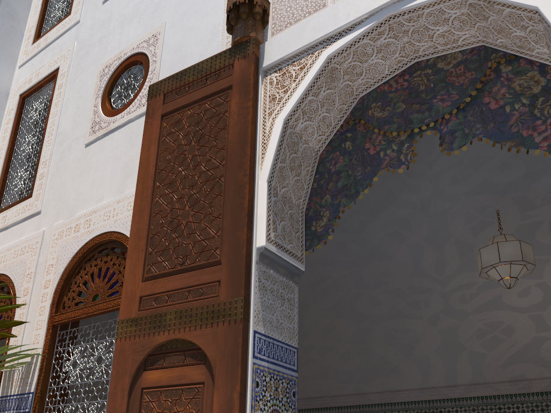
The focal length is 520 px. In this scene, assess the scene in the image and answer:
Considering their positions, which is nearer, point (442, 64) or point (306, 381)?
point (442, 64)

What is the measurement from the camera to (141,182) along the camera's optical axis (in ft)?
7.33

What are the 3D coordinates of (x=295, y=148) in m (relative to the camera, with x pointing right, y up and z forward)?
(0.08, 0.22, 2.09)

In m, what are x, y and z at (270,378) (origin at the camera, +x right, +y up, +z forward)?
(-0.02, -0.57, 1.69)

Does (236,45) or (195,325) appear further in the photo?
(236,45)

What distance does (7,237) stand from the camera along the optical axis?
9.99 ft

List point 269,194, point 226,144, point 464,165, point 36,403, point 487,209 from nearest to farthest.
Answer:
point 269,194 → point 226,144 → point 36,403 → point 487,209 → point 464,165

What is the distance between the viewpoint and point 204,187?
2032mm

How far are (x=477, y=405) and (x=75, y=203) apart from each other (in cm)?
277

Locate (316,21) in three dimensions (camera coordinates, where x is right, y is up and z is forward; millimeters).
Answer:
(156, 701, 2147)

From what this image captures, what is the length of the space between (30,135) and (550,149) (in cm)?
302

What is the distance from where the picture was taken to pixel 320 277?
4.47m

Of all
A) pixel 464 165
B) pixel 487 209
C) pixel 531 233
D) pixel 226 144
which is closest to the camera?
pixel 226 144

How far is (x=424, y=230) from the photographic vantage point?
4.11 meters

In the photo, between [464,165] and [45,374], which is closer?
[45,374]

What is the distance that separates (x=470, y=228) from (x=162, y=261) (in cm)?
267

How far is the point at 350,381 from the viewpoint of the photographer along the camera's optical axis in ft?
12.8

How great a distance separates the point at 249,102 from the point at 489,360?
2447 millimetres

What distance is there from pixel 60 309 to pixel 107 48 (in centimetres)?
159

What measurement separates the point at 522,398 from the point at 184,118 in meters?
2.65

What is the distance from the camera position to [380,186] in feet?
14.8

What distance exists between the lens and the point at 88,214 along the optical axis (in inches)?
102

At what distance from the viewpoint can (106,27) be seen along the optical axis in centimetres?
334
